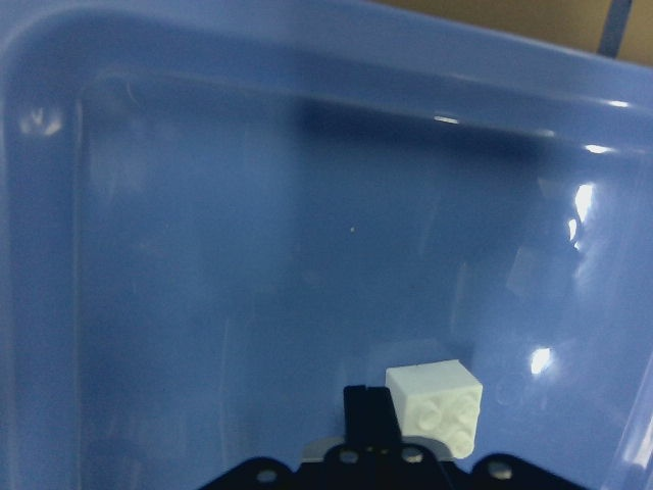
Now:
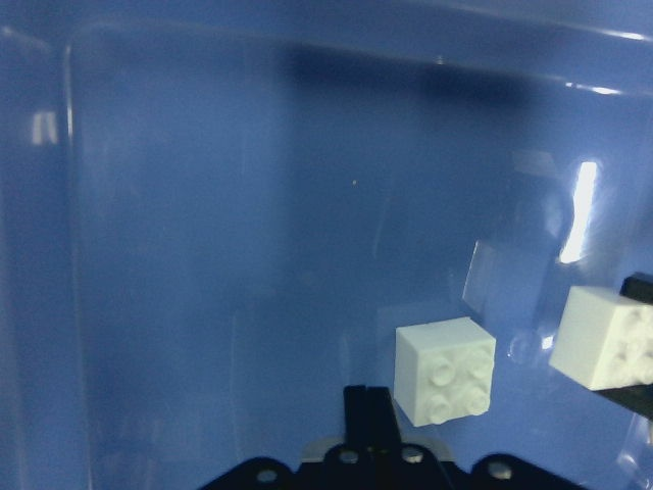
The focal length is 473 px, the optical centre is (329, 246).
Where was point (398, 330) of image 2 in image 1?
[388, 371]
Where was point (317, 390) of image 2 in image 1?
[306, 426]
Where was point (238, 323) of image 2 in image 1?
[232, 360]
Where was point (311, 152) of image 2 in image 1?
[312, 199]
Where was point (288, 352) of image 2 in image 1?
[279, 389]
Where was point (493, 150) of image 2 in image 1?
[488, 201]
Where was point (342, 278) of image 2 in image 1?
[336, 319]
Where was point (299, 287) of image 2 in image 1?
[293, 327]
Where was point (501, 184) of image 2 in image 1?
[494, 233]
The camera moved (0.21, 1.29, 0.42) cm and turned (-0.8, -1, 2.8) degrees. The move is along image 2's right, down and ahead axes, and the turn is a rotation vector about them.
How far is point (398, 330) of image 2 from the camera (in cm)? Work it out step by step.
Match in image 1: (388, 371)
Lens distortion: small
With the camera's turn undone = (388, 371) rotated by (0.8, 1, -2.8) degrees = (402, 361)
Parallax in y = 361 - 330 = 31 px
Pixels from centre = 361 - 246 = 115 px
Depth = (focal length * move down - pixels from centre * move ahead) / parallax = (473 * 1.29 - 115 * 0.42) / 31 = (610.17 - 48.3) / 31 = 561.87 / 31 = 18.1 cm
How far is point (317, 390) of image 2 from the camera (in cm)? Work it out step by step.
Match in image 1: (306, 426)
Lens distortion: small
With the camera's turn undone = (306, 426) rotated by (0.8, 1, -2.8) degrees = (323, 419)
Parallax in y = 419 - 390 = 29 px
Pixels from centre = 419 - 246 = 173 px
Depth = (focal length * move down - pixels from centre * move ahead) / parallax = (473 * 1.29 - 173 * 0.42) / 29 = (610.17 - 72.66) / 29 = 537.51 / 29 = 18.5 cm
